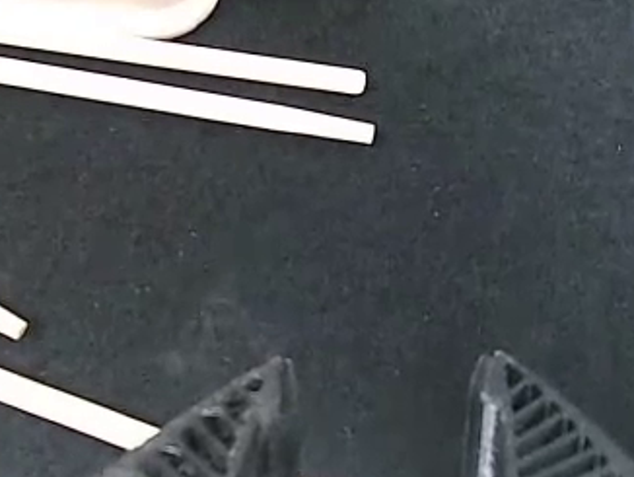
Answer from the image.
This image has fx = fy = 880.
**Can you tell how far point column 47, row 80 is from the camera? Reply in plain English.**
About 20.7 centimetres from the camera.

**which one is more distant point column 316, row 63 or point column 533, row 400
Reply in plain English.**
Point column 316, row 63, by depth.

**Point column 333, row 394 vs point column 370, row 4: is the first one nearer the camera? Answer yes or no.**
Yes

